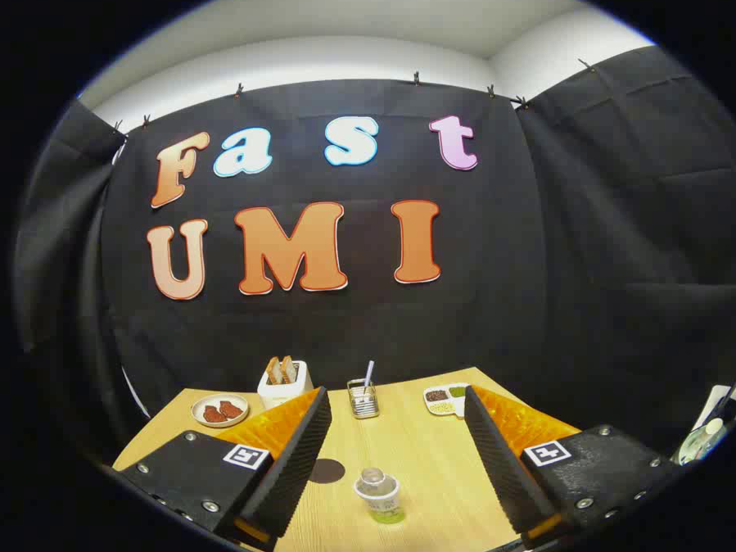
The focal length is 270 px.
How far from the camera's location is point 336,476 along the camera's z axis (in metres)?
0.382

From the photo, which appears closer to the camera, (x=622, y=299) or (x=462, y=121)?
(x=622, y=299)

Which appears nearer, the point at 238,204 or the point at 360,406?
the point at 360,406

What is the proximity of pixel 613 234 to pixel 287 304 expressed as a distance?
1.071 meters

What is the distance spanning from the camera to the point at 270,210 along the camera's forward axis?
781mm

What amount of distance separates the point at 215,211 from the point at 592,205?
1.264 m

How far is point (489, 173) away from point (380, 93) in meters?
0.540

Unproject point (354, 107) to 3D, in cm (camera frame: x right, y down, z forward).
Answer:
(-6.8, -68.9, 78.2)

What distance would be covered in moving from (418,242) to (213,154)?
828 mm

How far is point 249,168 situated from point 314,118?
0.299m

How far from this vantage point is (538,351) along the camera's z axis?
2.757ft

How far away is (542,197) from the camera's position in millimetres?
846

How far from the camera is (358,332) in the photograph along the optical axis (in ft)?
2.646

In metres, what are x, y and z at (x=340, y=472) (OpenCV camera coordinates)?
(-0.070, 0.448, 0.397)

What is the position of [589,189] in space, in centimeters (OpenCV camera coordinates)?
(74.1, -35.0, 63.4)

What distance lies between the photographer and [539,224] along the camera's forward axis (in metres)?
0.837

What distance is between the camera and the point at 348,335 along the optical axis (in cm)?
80.6

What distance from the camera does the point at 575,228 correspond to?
722 millimetres

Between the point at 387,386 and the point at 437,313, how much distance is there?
0.321 m

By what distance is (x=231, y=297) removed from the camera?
79.1cm
